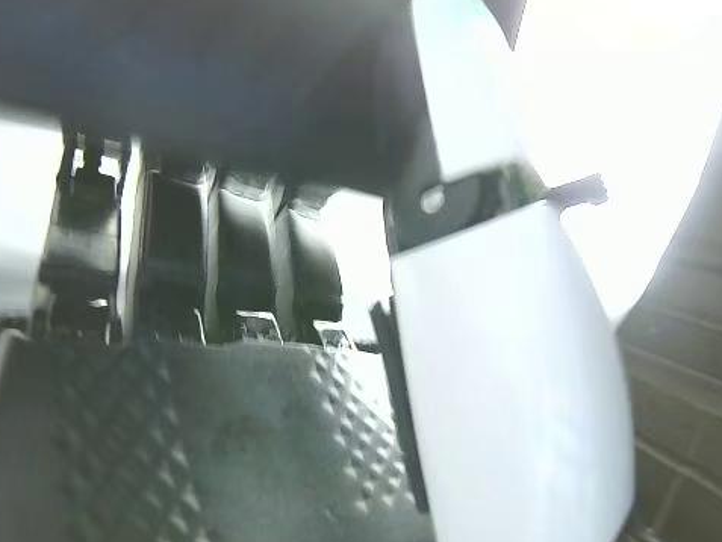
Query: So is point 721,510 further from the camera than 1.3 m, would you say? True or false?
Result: true
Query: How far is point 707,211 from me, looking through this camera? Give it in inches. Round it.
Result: about 70 in
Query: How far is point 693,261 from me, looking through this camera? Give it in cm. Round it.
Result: about 181 cm
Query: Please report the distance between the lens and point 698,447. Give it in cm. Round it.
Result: about 207 cm
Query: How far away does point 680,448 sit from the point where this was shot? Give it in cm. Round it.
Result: about 215 cm
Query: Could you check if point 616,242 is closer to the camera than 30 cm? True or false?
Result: false
